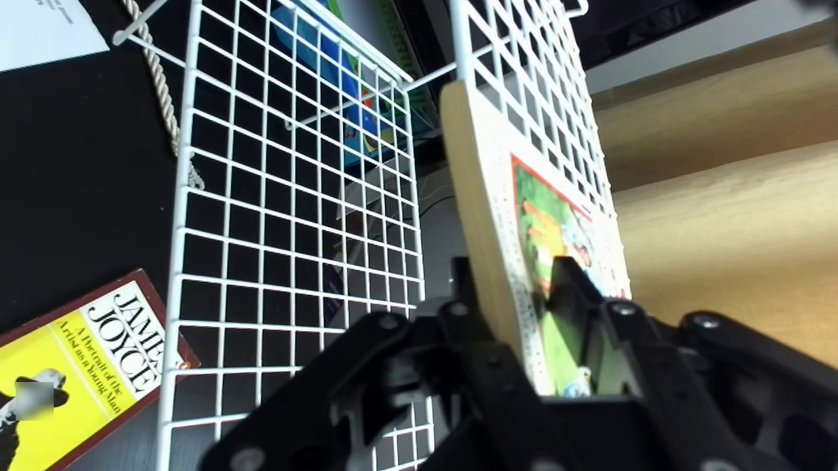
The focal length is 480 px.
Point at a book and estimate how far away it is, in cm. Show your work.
Position in the image: (80, 355)
Endpoints: (46, 315), (105, 436)
Size in pixels = √((105 − 46)² + (436 − 315)²) = 135 px
Actual size ≈ 10.3 cm
Distance = focal length × actual size / size in pixels = 480 × 10.3 / 135 = 36.6 cm
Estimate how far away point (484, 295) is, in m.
0.134
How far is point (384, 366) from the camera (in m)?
0.111
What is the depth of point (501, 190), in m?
0.149
